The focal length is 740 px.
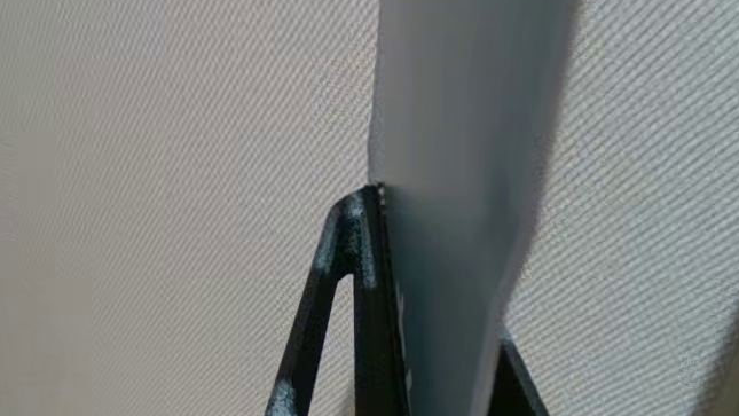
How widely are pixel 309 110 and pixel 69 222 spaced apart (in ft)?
0.317

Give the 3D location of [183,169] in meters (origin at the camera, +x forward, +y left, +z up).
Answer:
(0.181, 0.046, 0.010)

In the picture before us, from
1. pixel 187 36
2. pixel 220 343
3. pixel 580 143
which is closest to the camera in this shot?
pixel 580 143

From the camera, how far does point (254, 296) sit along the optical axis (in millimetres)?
188

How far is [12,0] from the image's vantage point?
18.6cm

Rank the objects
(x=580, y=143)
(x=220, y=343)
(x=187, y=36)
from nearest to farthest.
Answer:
(x=580, y=143), (x=187, y=36), (x=220, y=343)

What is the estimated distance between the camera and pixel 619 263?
139mm

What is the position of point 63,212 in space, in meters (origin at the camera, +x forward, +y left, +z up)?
(0.212, 0.090, -0.001)

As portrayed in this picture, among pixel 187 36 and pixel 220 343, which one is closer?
pixel 187 36

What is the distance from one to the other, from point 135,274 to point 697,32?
0.154 meters

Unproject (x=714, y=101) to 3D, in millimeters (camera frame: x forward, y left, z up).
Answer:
(121, -53, 16)

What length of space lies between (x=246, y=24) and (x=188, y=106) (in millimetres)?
28

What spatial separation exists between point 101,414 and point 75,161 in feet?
0.322

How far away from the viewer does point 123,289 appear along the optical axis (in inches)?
8.39

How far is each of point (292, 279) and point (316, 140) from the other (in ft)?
0.125

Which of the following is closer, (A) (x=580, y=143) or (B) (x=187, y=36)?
(A) (x=580, y=143)

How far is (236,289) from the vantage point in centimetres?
18.9

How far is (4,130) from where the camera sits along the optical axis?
0.210 m

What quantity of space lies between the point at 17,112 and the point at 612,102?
6.22 inches

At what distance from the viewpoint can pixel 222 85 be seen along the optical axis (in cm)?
16.5

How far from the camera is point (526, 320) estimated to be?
0.500 feet

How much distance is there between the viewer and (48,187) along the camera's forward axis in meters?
0.210

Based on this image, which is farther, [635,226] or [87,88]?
[87,88]
